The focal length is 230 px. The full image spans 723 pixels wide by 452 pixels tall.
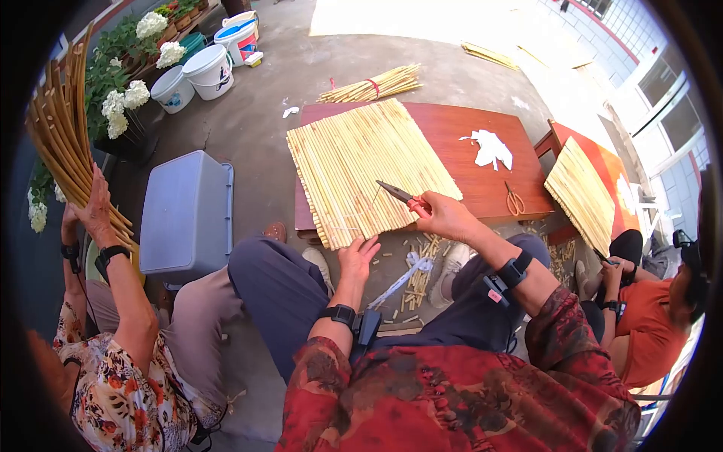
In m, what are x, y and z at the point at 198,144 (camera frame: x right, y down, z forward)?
(-0.804, -0.392, 0.881)

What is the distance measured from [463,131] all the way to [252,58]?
4.004ft

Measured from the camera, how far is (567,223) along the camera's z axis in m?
0.815

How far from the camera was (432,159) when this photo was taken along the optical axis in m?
0.649

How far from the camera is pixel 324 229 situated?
539 millimetres

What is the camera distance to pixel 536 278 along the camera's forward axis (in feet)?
0.842

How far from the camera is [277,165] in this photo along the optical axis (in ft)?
2.821

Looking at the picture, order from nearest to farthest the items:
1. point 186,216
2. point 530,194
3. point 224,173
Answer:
point 186,216 → point 530,194 → point 224,173

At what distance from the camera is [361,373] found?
1.065 feet

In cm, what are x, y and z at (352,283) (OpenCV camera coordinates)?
(-1.9, 11.6, 44.3)

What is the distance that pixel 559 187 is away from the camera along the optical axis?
59.5cm

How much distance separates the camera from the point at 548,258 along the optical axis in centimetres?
34.8

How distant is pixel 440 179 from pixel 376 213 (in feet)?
0.732

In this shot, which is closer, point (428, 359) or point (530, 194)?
point (428, 359)

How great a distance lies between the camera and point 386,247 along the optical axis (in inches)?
30.73

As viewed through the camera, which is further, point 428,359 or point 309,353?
point 309,353

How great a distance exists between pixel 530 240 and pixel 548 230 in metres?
0.698

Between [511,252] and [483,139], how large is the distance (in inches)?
22.46

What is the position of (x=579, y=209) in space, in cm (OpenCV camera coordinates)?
(79.3, -5.4, 56.0)

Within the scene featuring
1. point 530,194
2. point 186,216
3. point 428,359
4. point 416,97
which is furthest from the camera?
point 416,97

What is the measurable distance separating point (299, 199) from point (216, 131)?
0.755 meters

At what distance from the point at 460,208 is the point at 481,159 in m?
0.450
